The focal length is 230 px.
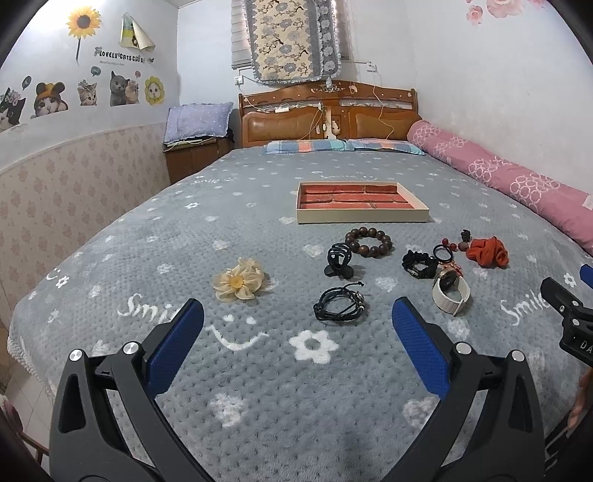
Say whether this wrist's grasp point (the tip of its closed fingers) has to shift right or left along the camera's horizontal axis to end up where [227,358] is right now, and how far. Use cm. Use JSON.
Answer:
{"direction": "left", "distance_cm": 7.7}

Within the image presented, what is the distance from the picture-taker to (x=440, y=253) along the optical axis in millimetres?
394

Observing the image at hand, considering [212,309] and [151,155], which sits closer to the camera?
[212,309]

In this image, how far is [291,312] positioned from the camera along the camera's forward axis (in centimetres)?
28.7

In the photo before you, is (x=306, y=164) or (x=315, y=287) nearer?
(x=315, y=287)

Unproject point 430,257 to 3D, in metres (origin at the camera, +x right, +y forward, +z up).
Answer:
(0.242, 0.364, -0.039)

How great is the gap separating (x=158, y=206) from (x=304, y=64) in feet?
6.354

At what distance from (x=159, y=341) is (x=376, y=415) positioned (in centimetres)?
19.6

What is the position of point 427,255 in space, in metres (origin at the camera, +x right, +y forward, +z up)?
(0.235, 0.363, -0.034)

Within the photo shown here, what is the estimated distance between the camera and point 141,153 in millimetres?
1541

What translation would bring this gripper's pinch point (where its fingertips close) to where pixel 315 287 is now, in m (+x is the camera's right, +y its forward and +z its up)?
(0.028, 0.209, -0.042)

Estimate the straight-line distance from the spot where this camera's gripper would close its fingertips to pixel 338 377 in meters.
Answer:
0.134

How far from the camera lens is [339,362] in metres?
0.215

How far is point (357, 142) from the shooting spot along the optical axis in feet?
5.539

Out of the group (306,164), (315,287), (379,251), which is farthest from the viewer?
(306,164)

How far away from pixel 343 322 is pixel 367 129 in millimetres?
2067

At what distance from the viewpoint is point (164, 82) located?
65.01 inches

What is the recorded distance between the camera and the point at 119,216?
1.350 meters

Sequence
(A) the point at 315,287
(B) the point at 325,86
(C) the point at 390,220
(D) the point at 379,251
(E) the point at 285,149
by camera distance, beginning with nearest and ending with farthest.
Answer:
(A) the point at 315,287
(D) the point at 379,251
(C) the point at 390,220
(E) the point at 285,149
(B) the point at 325,86

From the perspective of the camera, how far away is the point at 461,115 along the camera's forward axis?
118.9cm

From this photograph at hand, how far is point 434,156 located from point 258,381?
1800mm

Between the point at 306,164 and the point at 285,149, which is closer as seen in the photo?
the point at 306,164

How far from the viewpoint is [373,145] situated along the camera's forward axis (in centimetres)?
166.2

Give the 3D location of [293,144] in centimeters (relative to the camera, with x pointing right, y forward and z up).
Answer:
(-2.4, 168.7, 71.1)

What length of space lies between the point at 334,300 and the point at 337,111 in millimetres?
2077

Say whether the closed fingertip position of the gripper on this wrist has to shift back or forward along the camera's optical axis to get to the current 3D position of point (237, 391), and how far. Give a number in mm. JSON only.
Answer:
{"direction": "forward", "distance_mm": 57}

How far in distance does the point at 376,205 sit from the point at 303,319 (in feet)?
1.439
